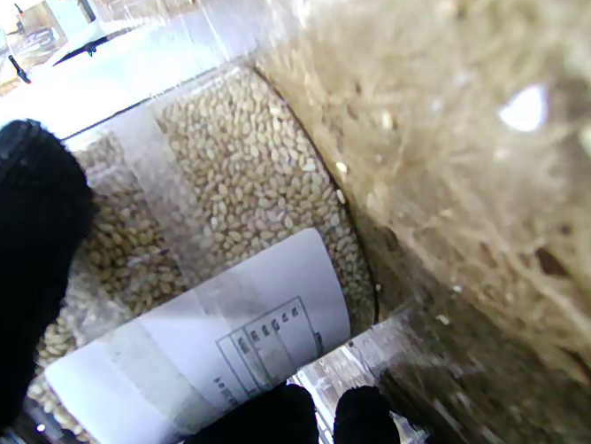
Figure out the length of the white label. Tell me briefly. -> It measures roughly 2.3 inches.
